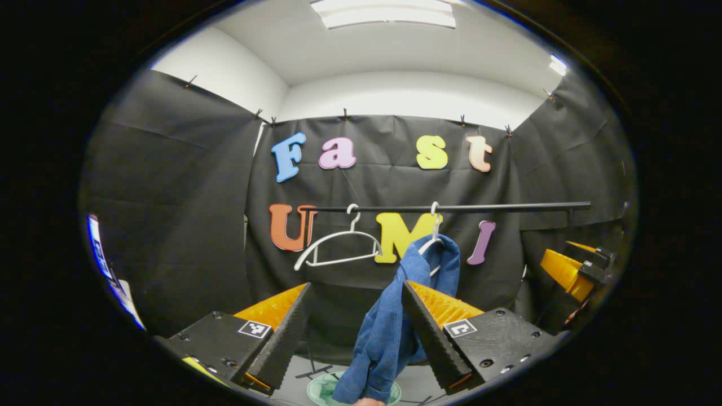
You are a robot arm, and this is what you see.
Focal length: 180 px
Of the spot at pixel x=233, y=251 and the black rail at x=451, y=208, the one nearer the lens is the black rail at x=451, y=208.
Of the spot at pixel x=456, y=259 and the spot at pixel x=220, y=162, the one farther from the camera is the spot at pixel x=220, y=162.
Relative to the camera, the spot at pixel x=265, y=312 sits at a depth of 8.4 centimetres.
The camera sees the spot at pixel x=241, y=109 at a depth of 77.2 centimetres.
